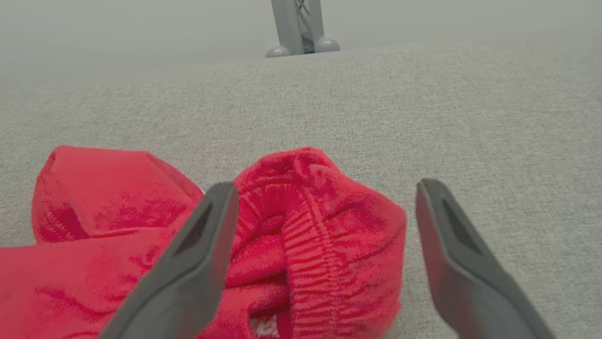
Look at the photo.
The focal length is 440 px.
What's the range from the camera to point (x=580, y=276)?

around 0.184 m

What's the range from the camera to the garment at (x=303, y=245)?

around 0.150 m

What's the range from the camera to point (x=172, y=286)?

around 0.078 m

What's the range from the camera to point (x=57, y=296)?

around 0.158 m

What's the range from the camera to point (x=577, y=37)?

around 0.343 m

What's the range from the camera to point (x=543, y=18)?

around 0.620 m

